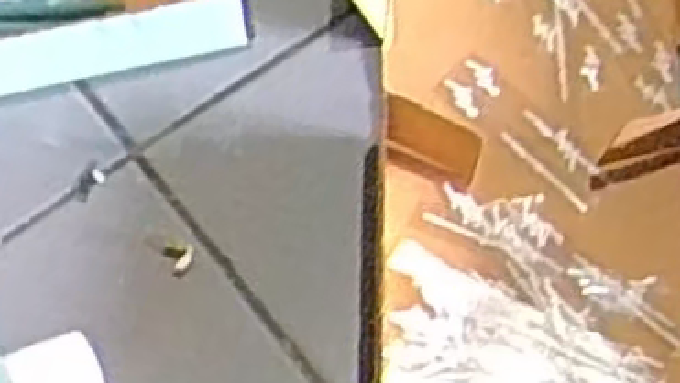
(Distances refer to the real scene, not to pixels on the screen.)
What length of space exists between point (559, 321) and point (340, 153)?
133 mm

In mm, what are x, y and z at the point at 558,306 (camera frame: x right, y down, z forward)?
(101, 53, 599)

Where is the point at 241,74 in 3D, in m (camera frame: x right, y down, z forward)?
(-0.049, -0.058, 0.651)

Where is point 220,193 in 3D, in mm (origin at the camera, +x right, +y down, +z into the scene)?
(-57, 1, 629)

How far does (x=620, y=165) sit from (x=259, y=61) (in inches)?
7.28

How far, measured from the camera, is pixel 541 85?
0.644m

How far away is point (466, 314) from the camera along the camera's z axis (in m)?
0.599

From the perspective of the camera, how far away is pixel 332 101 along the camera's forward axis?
2.109ft

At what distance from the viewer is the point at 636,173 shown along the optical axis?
61.2cm

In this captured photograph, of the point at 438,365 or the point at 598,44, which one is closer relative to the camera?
the point at 438,365

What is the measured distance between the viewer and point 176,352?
1.965 feet

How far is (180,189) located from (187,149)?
21 millimetres

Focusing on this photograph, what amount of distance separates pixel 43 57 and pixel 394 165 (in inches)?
6.97

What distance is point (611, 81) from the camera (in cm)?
64.3

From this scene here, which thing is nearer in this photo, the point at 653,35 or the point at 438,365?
the point at 438,365

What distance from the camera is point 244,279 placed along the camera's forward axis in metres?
0.614

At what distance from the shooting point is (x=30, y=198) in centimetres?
62.8

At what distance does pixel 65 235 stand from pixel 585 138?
0.253 metres

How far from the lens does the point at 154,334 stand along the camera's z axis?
0.602 m

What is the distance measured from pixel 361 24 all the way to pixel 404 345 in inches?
6.68
